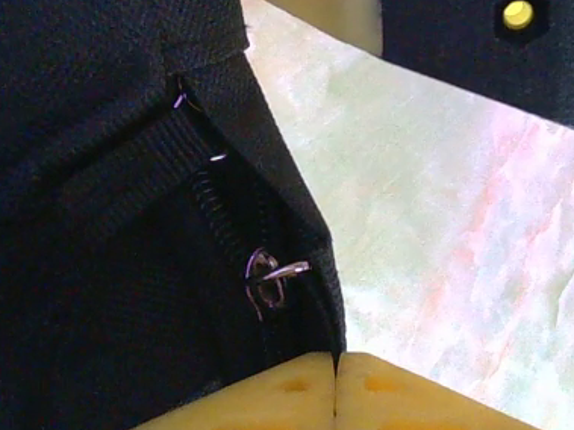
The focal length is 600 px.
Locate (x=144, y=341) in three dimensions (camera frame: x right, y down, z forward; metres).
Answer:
(-0.025, 0.022, 0.110)

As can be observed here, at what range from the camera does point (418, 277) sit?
0.175 metres

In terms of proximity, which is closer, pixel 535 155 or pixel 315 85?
pixel 315 85

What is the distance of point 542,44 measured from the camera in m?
0.058

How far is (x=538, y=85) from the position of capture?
0.060m

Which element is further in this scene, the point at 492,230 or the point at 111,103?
the point at 492,230

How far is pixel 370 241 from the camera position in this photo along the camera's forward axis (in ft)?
0.536

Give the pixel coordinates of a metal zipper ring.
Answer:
[270, 274]

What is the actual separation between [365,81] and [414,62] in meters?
0.096

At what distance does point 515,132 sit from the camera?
0.195 meters

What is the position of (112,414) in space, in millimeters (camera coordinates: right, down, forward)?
(-31, 36, 113)

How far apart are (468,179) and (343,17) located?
13.0cm

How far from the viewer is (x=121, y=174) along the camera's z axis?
8.9cm

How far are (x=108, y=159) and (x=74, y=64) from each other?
0.014 m

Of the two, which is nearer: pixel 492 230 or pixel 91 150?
pixel 91 150

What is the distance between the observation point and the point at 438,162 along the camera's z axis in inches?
6.91

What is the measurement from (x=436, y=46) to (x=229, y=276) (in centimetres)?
5.7

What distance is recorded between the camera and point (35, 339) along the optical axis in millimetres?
107
